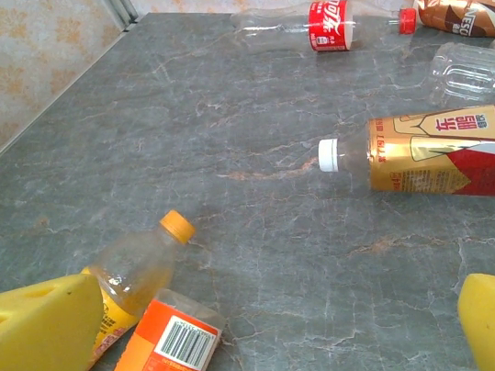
### Find the gold-and-red bottle @ (459,154) in the image. Is the orange-labelled bottle @ (166,338) to the right or left of it?
left

### To get the orange-capped bottle @ (139,270) over to the gold-and-red bottle @ (459,154), would it have to go right or left in the image?
right

### Going by the photo, to move the red-labelled bottle @ (321,26) to where the orange-labelled bottle @ (166,338) is, would you go right or left?
left

### Which way in the image, up or down, should the robot move the red-labelled bottle @ (321,26) to put it at the orange-labelled bottle @ (166,338)?
down

### For the gold-and-red bottle @ (459,154) to reach the orange-labelled bottle @ (166,338), which vertical direction in the image does it need to move?
down

### Measured from the gold-and-red bottle @ (459,154), is the orange-capped bottle @ (139,270) up or down in the camera frame?
down

### Judging by depth from the camera, is the orange-labelled bottle @ (166,338) closer or farther than the red-labelled bottle @ (321,26)?
closer

